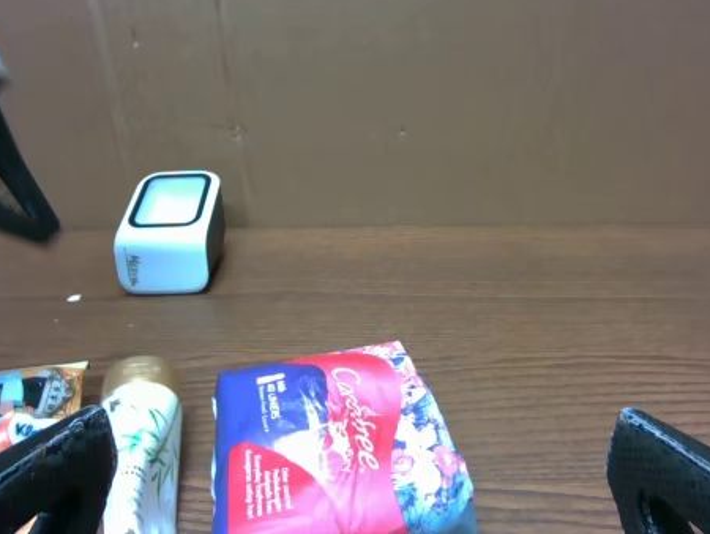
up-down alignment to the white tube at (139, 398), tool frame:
down 0.132 meters
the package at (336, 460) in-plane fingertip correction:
left 0.011 meters and down 0.122 meters
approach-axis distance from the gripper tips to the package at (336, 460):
0.107 meters
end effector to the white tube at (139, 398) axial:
0.160 meters
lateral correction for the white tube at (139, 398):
left
